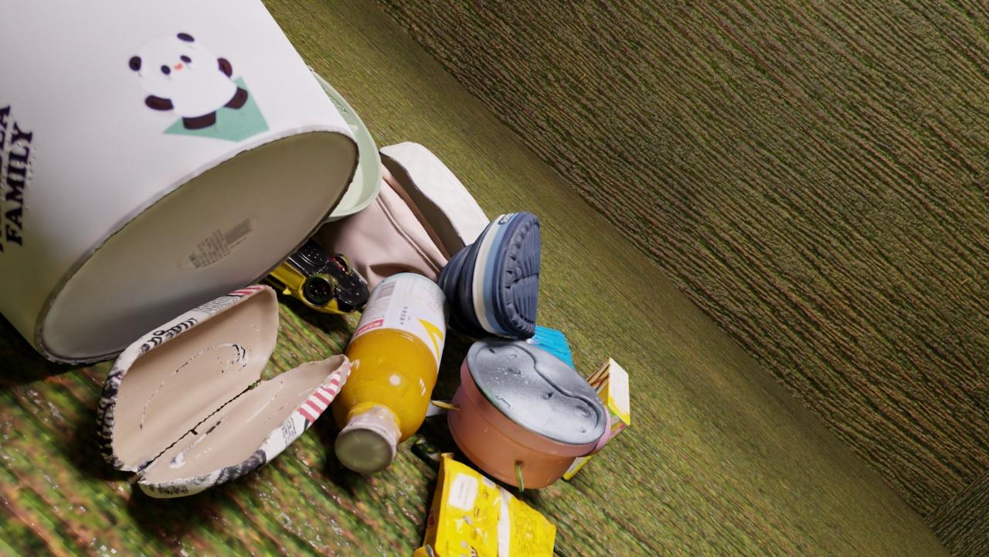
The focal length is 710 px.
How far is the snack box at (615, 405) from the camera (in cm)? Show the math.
Endpoints: (608, 358), (578, 471)
Actual span ≈ 12.1 cm
Span in pixels = √((608 − 578)² + (471 − 358)²) = 117 px
Distance = focal length × actual span / span in pixels = 710 × 12.1 / 117 = 73.4 cm
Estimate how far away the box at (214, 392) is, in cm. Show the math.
Endpoints: (107, 462), (276, 293)
Actual span ≈ 12.9 cm
Span in pixels = √((276 − 107)² + (462 − 293)²) = 239 px
Distance = focal length × actual span / span in pixels = 710 × 12.9 / 239 = 38.3 cm
